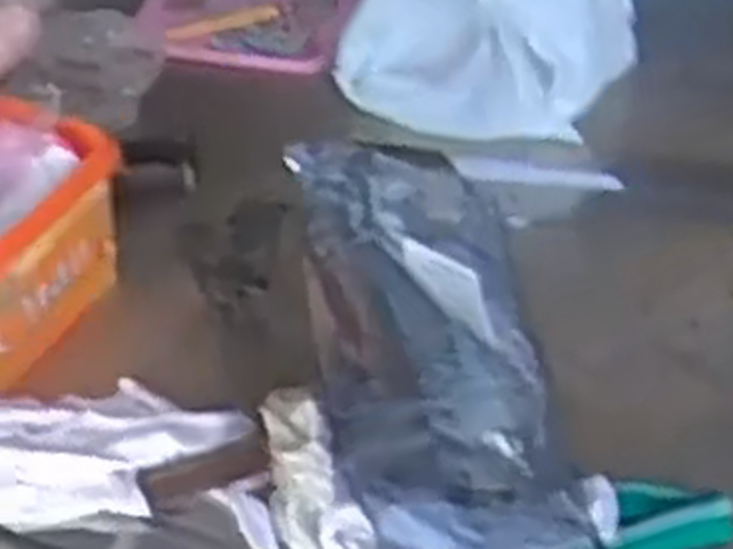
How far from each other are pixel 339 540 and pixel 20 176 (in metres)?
0.320

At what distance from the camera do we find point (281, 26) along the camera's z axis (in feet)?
4.166

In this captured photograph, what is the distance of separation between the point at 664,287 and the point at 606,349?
0.077 m

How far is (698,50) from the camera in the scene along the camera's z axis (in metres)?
1.283

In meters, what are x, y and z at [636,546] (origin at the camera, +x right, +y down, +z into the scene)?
(0.153, 0.153, 0.800)

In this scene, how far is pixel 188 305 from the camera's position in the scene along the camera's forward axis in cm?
100.7

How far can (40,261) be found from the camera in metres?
0.908

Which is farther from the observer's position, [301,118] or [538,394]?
[301,118]

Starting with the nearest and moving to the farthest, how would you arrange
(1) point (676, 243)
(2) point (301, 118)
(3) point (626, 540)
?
(3) point (626, 540) → (1) point (676, 243) → (2) point (301, 118)

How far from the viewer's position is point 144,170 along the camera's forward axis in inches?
43.20

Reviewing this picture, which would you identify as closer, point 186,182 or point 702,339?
point 702,339

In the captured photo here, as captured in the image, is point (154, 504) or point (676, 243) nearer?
point (154, 504)

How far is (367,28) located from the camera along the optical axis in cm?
115.4

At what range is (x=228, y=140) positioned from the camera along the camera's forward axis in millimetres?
1087

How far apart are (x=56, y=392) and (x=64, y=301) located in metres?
0.061

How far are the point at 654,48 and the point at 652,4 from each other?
0.043m

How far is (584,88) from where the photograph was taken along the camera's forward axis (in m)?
1.107

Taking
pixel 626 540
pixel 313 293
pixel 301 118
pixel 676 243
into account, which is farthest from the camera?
pixel 301 118

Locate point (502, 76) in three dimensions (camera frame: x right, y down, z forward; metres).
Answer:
(0.112, -0.163, 1.132)

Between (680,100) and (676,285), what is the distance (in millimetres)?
355

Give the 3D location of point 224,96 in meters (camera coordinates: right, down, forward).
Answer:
(-0.113, -0.141, 1.097)

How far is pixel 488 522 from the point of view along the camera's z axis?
801 mm

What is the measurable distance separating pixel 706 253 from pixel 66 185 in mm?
449
